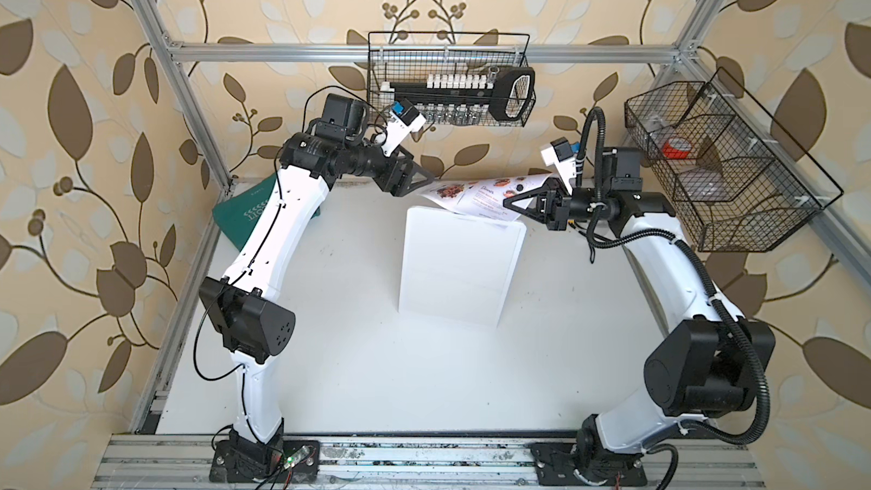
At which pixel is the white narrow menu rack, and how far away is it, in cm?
(439, 250), 78.1 cm
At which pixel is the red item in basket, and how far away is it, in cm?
(673, 147), 82.1 cm
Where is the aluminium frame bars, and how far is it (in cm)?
(685, 52), 90.5 cm
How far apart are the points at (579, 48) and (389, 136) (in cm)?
57.3
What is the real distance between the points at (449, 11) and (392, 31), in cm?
13.3
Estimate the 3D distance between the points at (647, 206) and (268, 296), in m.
0.549
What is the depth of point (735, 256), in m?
0.777
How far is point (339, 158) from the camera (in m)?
0.574
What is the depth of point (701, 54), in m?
0.893
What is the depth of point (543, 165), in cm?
67.3
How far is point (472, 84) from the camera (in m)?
0.840
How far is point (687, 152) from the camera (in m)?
0.831
